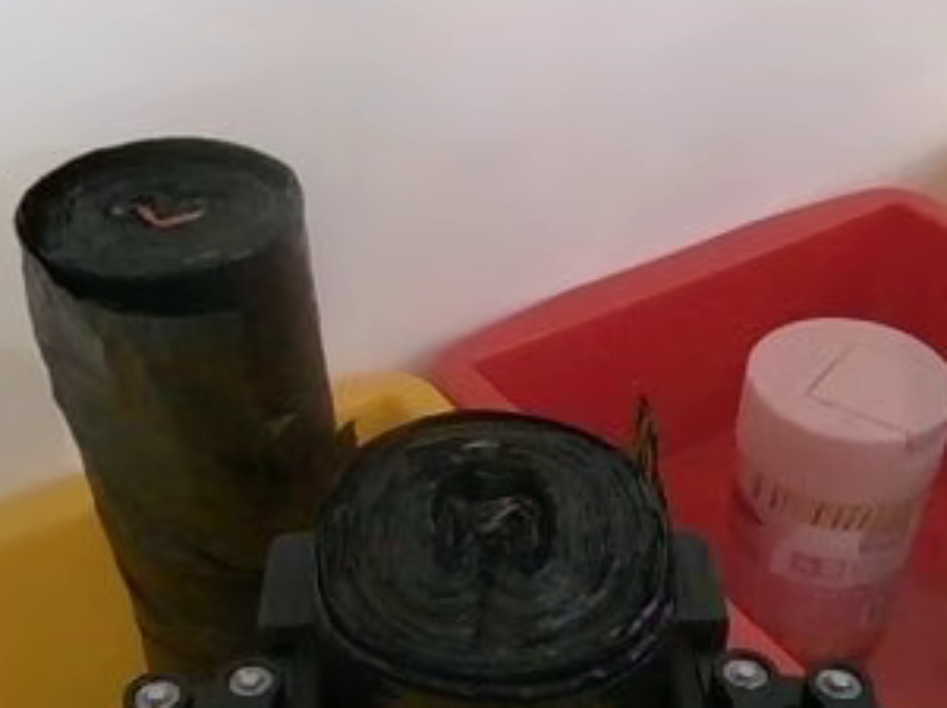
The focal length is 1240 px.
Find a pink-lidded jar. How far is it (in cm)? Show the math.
Pixel: (844, 416)
Opposite edges: (737, 469), (920, 512)
Apparent span = √((920 - 737)² + (512 - 469)²) = 188 px
Physical span ≈ 4.6 cm
Distance from the camera = focal length × physical span / apparent span = 1240 × 4.6 / 188 = 30.3 cm
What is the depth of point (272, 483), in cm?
21.4
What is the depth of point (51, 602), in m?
0.302
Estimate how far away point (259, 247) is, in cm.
19.2
